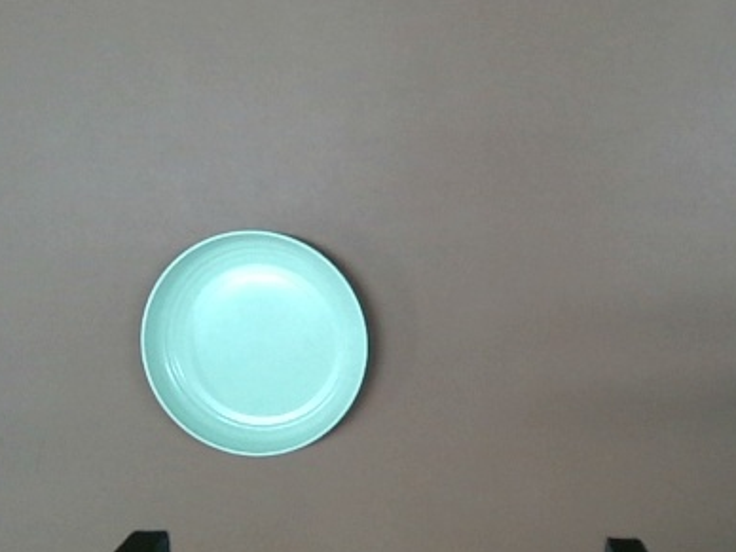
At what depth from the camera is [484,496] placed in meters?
0.665

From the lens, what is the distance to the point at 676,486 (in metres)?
0.644

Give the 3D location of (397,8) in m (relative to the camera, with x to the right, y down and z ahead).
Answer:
(0.026, -0.231, 0.641)

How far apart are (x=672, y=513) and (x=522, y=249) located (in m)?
0.280

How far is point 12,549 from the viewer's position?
2.360 ft

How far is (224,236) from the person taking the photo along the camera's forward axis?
644 millimetres

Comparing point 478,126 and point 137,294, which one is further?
point 137,294

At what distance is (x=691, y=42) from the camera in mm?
615

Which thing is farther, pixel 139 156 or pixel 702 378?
pixel 139 156

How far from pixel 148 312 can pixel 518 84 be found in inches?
14.89

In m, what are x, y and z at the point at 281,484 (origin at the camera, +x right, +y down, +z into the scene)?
(-0.079, 0.193, 0.685)

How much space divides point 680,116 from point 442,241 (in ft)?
0.766

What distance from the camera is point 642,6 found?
0.617 metres

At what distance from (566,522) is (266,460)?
283mm

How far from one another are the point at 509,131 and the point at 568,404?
0.819ft

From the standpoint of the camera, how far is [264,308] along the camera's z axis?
2.194 feet

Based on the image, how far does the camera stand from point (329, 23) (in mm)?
648

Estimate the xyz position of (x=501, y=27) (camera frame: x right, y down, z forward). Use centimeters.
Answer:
(11.6, -21.5, 63.2)

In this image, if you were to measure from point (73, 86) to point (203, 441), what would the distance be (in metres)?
0.335

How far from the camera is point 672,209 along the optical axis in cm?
62.7
